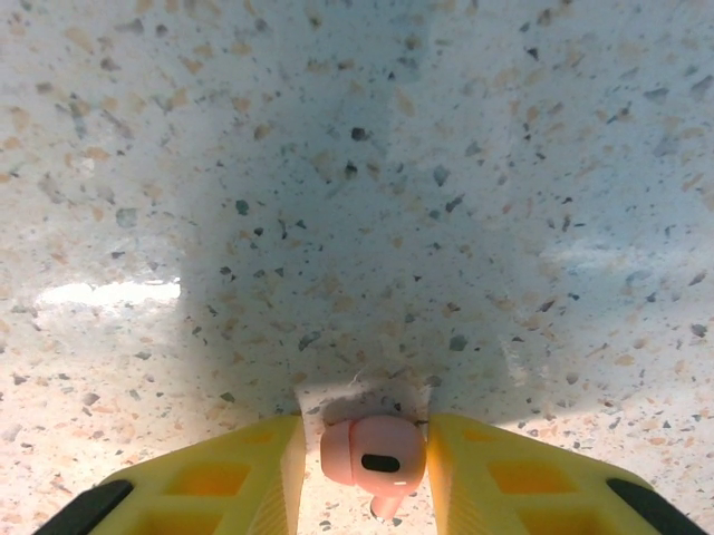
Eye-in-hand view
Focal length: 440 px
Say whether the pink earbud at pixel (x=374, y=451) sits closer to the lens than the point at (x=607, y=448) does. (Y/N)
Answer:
Y
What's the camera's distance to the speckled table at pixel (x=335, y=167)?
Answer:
2.6 inches
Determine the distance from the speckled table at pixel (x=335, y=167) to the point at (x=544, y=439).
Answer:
3.1 inches
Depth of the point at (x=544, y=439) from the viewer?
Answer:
3.9 inches
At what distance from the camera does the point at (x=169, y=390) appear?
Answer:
3.3 inches
